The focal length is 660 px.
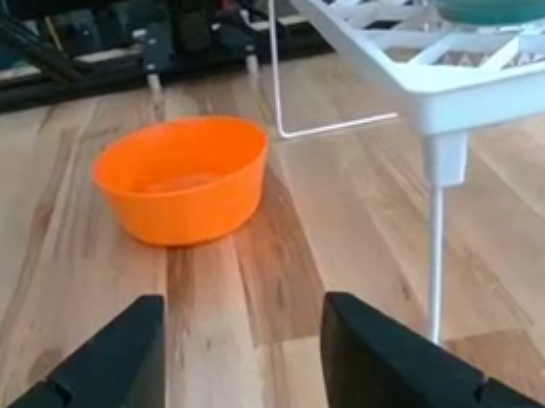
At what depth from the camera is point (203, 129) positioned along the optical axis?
48.9 centimetres

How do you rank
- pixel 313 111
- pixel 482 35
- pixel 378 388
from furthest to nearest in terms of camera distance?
pixel 313 111
pixel 482 35
pixel 378 388

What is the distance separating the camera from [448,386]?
0.075 meters

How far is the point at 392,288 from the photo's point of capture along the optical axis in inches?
14.39

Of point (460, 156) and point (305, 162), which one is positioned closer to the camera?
point (460, 156)

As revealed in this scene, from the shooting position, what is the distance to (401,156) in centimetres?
50.2

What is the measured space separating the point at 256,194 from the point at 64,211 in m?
0.158

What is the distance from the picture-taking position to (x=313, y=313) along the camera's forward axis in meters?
0.355

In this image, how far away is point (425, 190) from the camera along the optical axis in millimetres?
452

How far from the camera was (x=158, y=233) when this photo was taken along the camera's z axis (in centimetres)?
41.6

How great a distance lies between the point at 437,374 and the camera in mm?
78

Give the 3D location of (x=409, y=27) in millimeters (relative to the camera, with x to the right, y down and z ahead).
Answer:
(52, -69, 267)

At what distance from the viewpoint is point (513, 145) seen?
1.622ft

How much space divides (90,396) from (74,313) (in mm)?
328

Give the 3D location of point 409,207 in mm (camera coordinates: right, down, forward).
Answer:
(86, 2, 438)

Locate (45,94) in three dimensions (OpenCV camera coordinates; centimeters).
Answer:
(-25.8, -12.5, 72.7)

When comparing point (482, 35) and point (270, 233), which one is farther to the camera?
point (270, 233)

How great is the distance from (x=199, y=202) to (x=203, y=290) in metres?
0.054

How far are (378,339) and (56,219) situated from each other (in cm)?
43.3

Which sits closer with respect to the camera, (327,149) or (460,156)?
(460,156)

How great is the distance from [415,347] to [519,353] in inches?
9.92

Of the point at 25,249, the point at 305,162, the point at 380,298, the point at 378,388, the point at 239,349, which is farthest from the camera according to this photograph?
the point at 305,162

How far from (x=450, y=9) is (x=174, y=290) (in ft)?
0.723
